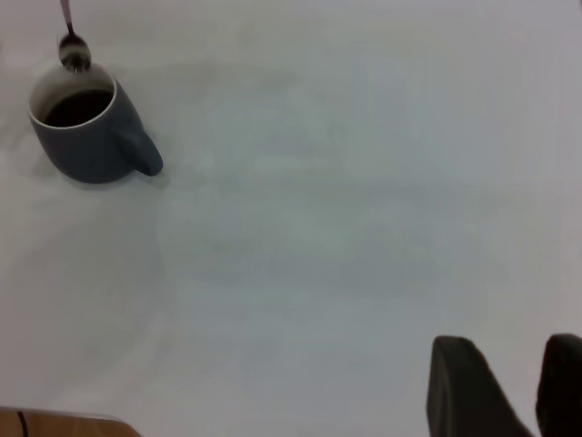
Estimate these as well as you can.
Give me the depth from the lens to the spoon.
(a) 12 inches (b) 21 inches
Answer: b
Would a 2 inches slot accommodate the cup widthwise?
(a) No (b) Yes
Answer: a
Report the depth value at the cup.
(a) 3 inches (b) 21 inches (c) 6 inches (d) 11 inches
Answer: b
